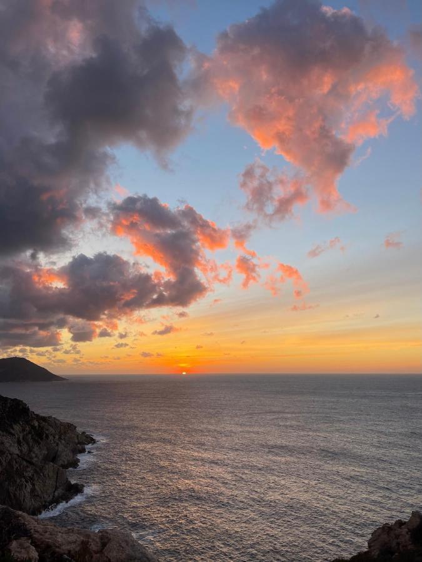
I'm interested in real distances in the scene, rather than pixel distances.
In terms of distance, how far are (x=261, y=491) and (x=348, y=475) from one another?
1819 cm

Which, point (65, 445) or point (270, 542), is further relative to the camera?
point (65, 445)

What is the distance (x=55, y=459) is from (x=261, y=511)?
4011cm

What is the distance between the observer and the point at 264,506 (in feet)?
160

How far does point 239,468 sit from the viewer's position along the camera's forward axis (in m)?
64.8

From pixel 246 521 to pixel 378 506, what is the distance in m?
20.1

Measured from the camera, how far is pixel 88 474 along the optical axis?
208 feet

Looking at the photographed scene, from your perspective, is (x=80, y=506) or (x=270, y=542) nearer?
(x=270, y=542)

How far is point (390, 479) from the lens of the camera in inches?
2311

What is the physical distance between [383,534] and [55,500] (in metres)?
45.2

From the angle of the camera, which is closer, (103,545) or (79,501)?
(103,545)

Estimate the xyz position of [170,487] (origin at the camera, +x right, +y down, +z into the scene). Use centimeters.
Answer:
(-689, 3504, 5650)

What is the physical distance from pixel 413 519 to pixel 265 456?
158ft

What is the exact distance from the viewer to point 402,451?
251 ft

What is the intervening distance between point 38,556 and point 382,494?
5166 cm

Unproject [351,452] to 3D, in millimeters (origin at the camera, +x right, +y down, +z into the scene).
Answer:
(32061, 39114, 75938)

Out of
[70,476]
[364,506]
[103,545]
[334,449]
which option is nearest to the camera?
[103,545]

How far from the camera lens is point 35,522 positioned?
25266mm

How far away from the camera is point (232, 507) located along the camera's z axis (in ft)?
158

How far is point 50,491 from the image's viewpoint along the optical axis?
51.1m

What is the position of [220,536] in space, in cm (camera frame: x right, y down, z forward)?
(115, 3140, 4097)

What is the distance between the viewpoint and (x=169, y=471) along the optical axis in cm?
6419

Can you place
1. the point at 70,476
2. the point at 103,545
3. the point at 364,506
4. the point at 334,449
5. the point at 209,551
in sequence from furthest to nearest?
the point at 334,449 > the point at 70,476 > the point at 364,506 > the point at 209,551 > the point at 103,545
